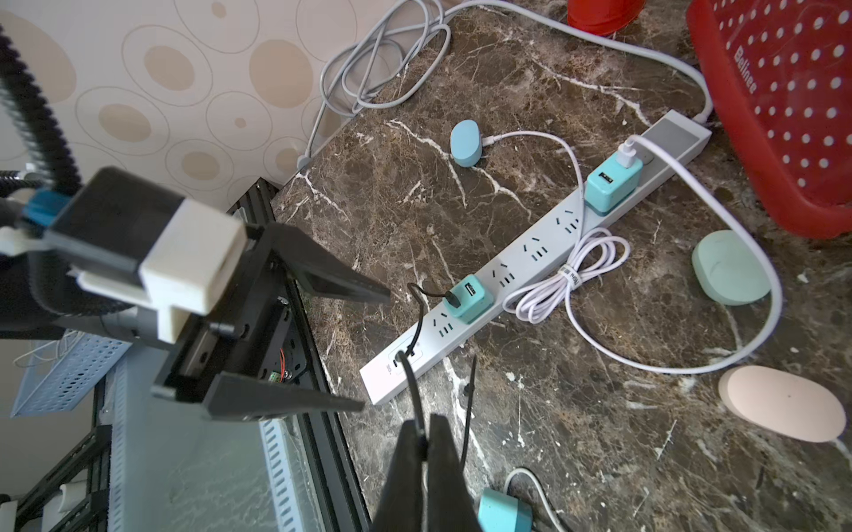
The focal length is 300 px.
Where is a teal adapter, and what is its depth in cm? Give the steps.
Position in the image: (467, 299)
Edges: (451, 314), (484, 286)
Apparent size = sqrt((484 - 451)^2 + (314 - 286)^2) = 43 px
True size: about 3.9 cm
Depth = focal length * true size / apparent size = 300 * 3.9 / 43 = 27.2 cm
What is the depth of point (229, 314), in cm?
16.4
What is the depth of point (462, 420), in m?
0.33
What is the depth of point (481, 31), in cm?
48.4
